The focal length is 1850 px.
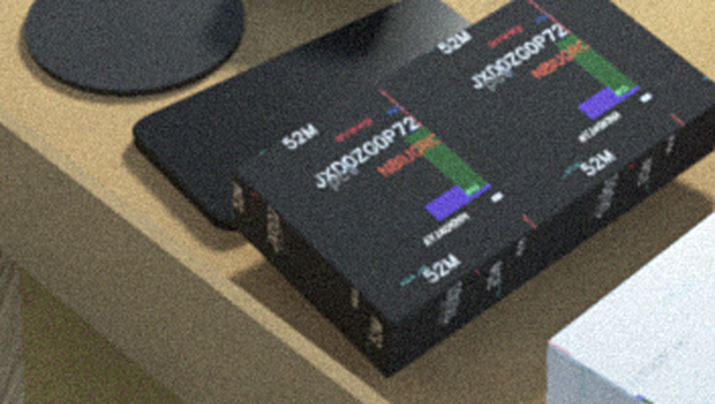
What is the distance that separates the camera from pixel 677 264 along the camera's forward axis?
56.7 cm

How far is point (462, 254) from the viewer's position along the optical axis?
2.168ft

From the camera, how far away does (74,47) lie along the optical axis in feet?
2.630

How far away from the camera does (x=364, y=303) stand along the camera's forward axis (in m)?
0.649

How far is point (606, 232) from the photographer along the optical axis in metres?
0.724

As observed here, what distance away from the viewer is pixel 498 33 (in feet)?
2.397

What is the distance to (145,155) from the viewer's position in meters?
0.752
